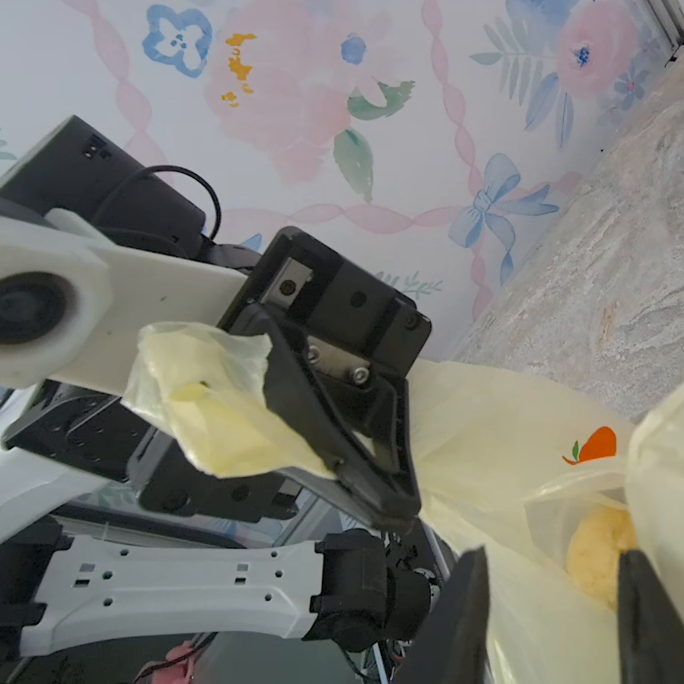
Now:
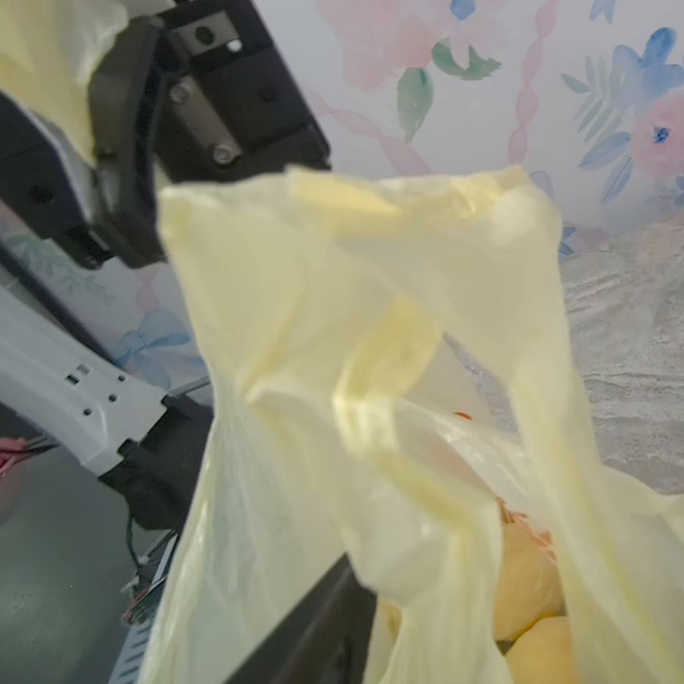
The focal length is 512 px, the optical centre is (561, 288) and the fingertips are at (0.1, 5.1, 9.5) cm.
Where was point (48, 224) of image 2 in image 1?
[248, 504]
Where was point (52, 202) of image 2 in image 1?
[250, 495]
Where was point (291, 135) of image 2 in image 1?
[393, 317]
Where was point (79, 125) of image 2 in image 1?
[308, 455]
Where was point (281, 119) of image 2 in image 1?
[376, 309]
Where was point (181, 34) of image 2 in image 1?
[271, 300]
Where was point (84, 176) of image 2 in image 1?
[331, 489]
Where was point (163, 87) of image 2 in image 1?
[309, 365]
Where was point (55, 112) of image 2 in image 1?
[290, 457]
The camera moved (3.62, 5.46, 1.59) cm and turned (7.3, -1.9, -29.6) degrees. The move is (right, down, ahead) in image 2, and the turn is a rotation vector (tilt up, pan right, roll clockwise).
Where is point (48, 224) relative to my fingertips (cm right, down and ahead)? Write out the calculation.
Same point in image 1: (248, 504)
Lens distortion: small, but non-square pixels can throw off triangulation
Depth by eye ≈ 17.9 cm
Right of the camera ≈ -18.0 cm
Down from the camera ≈ -2.1 cm
Offset = (right, down, depth) − fingertips = (-18.0, -2.1, 17.9) − (0.1, 5.1, 9.5) = (-18.1, -7.2, 8.4) cm
Is that point where the fingertips would close? no
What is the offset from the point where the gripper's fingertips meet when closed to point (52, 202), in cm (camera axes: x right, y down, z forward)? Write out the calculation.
Same point in image 1: (250, 495)
Lens distortion: small, but non-square pixels can throw off triangulation
Depth by eye ≈ 17.8 cm
Right of the camera ≈ -17.7 cm
Down from the camera ≈ -2.8 cm
Offset = (right, down, depth) − fingertips = (-17.7, -2.8, 17.8) − (0.1, 5.1, 9.5) = (-17.8, -7.9, 8.3) cm
Is that point where the fingertips would close? no
